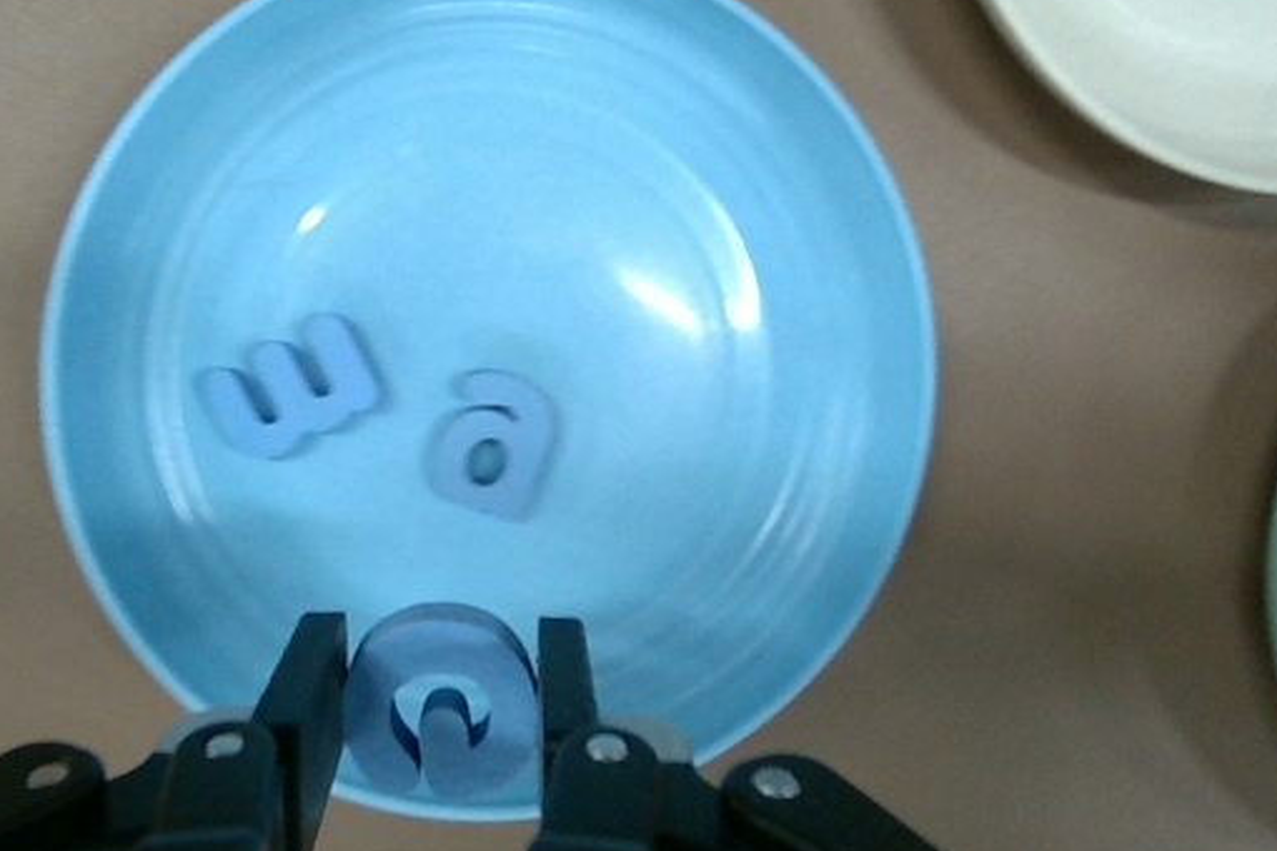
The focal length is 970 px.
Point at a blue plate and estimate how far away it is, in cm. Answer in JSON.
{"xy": [489, 284], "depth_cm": 23.0}
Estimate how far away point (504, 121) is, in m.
0.227
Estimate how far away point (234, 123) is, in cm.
21.5
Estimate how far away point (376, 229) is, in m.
0.227
